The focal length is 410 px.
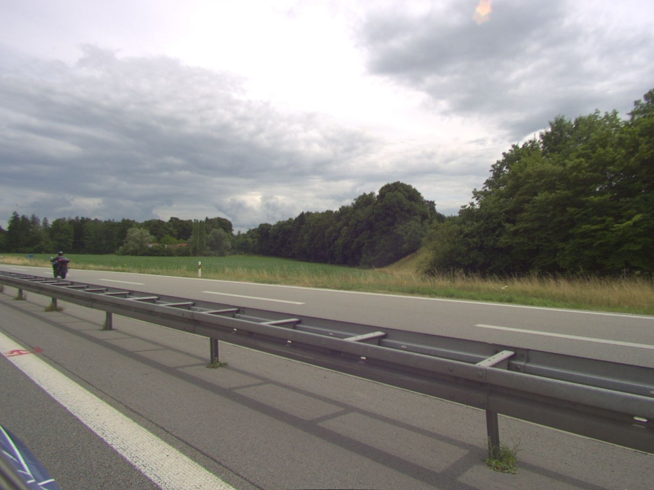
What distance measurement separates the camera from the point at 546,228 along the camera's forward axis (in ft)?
100

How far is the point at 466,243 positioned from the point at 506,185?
1185 cm

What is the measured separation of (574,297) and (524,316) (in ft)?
26.0

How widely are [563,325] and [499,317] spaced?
1.42 metres

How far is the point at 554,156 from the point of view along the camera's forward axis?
32.6 metres

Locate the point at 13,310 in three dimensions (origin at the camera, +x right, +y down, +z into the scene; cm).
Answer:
(-844, 173, 1120)

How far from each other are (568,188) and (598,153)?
2.84m

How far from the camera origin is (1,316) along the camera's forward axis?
387 inches

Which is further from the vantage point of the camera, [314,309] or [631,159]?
[631,159]

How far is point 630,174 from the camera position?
25133mm

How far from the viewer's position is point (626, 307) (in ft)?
41.2

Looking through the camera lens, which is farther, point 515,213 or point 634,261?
point 515,213

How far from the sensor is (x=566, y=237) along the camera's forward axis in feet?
91.1

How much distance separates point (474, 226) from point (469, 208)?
177 cm

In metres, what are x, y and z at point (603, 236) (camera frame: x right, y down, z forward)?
(16.04, -0.49, 23.27)

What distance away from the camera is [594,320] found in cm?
960

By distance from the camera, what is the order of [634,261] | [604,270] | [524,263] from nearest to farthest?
1. [634,261]
2. [604,270]
3. [524,263]

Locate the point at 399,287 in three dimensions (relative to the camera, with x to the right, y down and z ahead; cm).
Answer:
(351, 198, 1956)

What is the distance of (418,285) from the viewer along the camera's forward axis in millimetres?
21454

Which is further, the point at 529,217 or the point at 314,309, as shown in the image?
the point at 529,217

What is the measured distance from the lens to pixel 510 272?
105ft

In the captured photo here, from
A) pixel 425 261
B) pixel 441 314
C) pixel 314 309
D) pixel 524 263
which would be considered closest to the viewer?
pixel 441 314

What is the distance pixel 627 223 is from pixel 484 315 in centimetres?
1667
